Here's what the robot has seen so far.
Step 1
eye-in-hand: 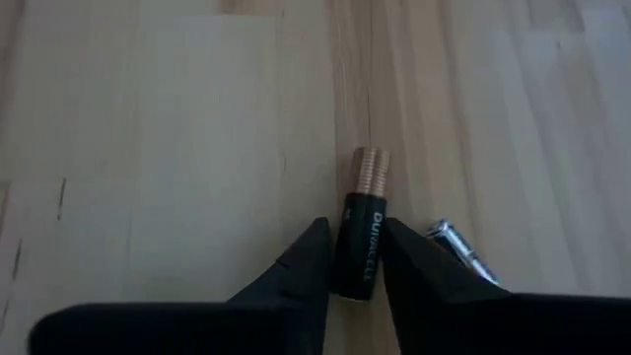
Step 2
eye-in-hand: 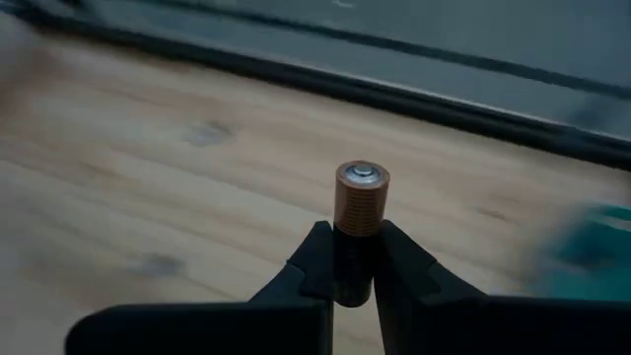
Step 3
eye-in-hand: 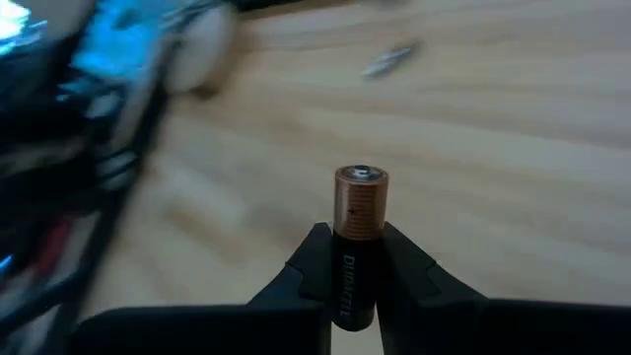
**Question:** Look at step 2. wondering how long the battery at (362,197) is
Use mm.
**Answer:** 44

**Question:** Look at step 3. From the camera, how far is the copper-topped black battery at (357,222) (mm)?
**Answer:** 82

